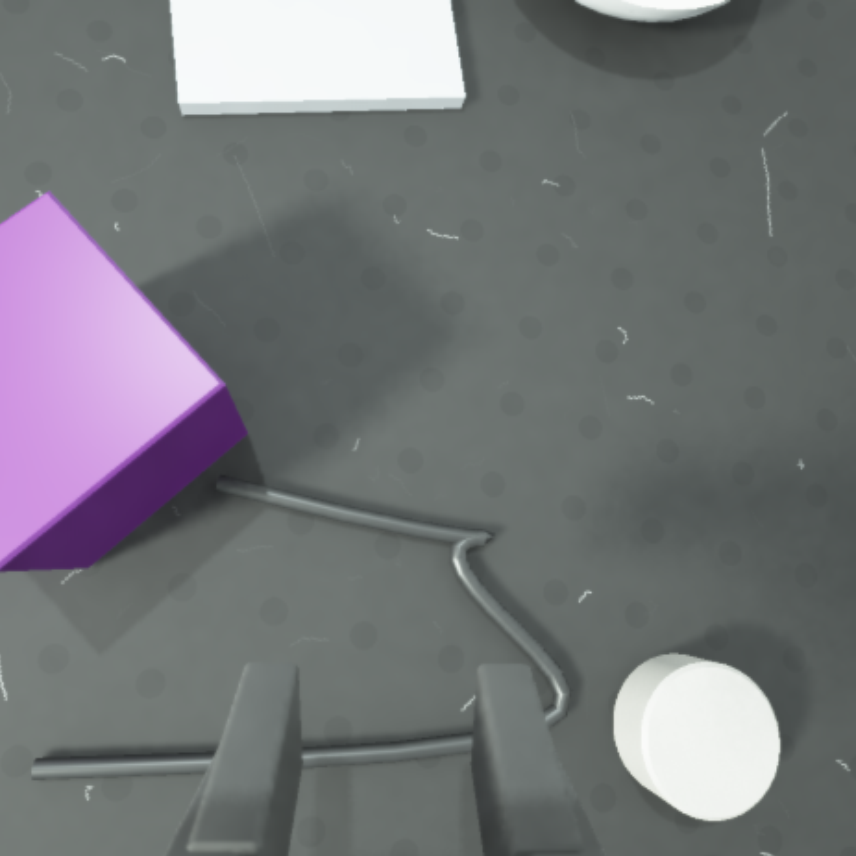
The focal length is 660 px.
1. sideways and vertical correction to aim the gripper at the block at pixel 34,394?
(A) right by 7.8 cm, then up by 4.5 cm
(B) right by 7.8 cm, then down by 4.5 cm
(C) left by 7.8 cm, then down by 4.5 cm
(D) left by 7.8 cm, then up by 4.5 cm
(D) left by 7.8 cm, then up by 4.5 cm
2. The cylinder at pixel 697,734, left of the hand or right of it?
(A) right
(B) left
(A) right
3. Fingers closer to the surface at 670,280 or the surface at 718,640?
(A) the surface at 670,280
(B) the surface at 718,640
(B) the surface at 718,640
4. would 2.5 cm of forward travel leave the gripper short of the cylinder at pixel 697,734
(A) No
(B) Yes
(B) Yes
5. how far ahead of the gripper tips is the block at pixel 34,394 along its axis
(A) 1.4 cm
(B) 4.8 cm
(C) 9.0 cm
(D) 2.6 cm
(B) 4.8 cm
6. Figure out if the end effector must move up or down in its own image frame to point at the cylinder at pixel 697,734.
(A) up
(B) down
(B) down
